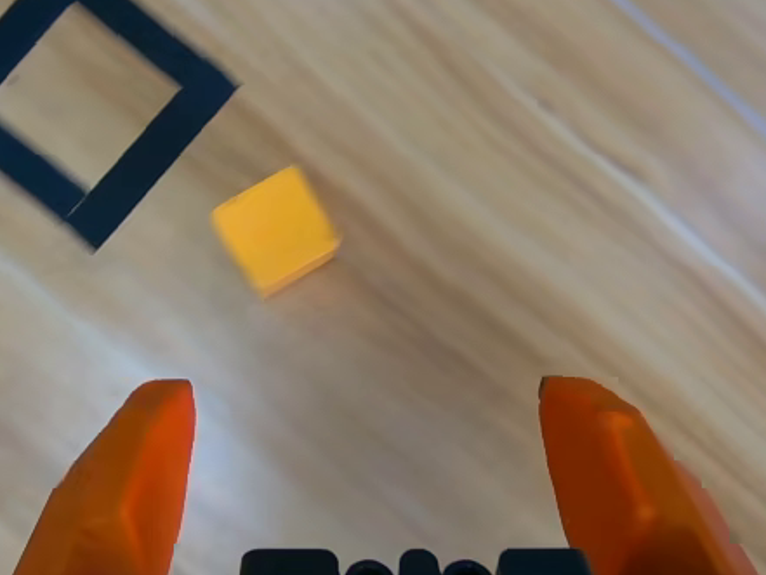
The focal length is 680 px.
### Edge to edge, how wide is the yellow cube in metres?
0.042 metres

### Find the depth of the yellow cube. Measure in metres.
0.276 metres

